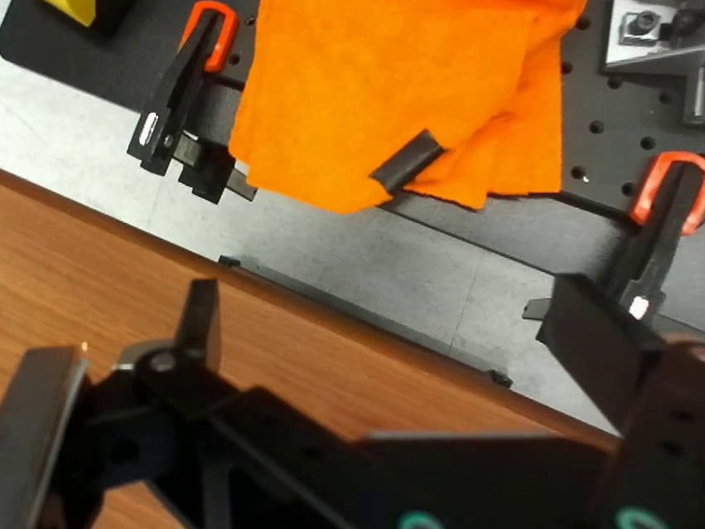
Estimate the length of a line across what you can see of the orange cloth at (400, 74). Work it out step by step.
Actual size ≈ 16.7 cm
Opposite edges: (255, 52), (562, 100)
Size in the image = √((562 - 255)² + (100 - 52)²) = 311 px
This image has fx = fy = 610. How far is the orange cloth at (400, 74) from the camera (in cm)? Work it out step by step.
Depth = focal length × actual size / size in the image = 610 × 16.7 / 311 = 32.8 cm
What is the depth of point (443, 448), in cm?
9.4
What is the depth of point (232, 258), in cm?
119.3
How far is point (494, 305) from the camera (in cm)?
107.8
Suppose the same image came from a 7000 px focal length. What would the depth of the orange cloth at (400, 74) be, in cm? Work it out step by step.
Depth = focal length × actual size / size in the image = 7000 × 16.7 / 311 = 375.9 cm
